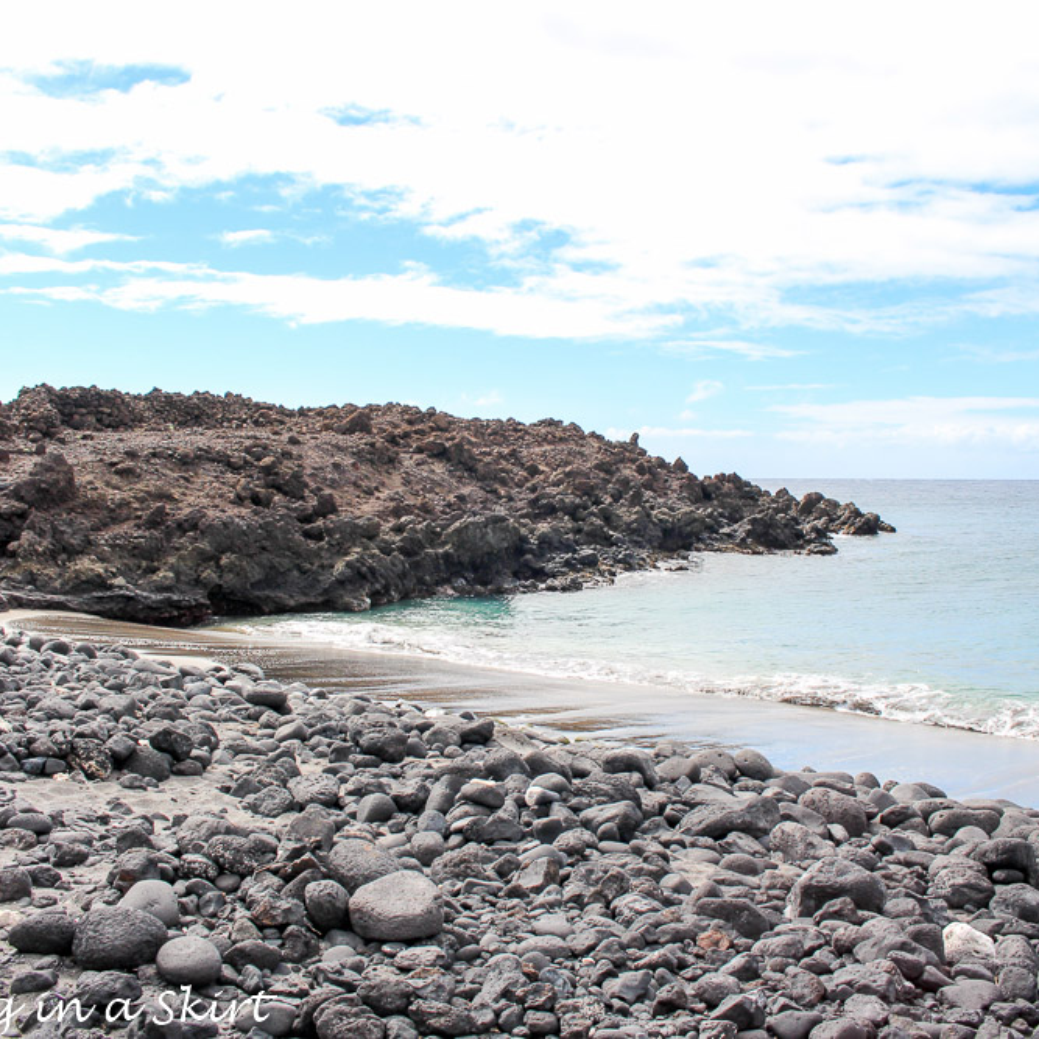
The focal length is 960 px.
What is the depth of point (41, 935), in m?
3.832
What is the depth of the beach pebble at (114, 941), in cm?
380.7
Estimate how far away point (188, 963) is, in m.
3.753
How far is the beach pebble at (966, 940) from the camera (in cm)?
459.4
